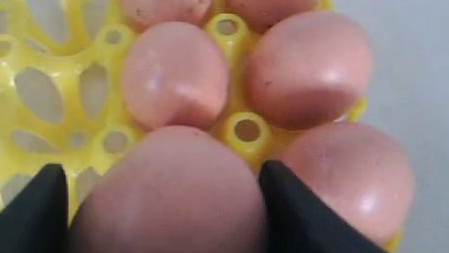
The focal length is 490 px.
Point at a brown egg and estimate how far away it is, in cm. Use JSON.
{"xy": [165, 252], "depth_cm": 9.1}
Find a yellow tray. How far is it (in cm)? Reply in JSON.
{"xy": [11, 56], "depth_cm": 21.4}
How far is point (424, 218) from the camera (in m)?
0.21
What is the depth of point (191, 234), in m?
0.09
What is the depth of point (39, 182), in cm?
10.5
